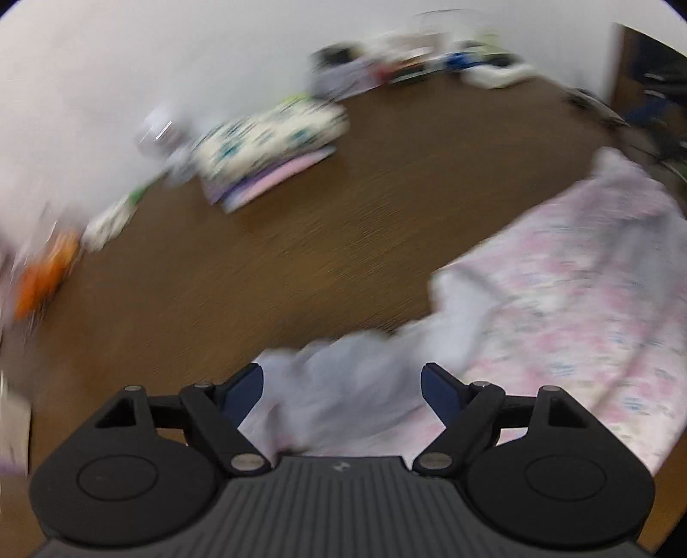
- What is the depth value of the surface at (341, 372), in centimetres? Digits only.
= 18.9
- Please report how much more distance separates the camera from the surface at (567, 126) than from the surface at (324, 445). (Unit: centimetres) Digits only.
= 16.7
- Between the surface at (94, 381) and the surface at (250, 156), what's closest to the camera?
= surface at (94, 381)
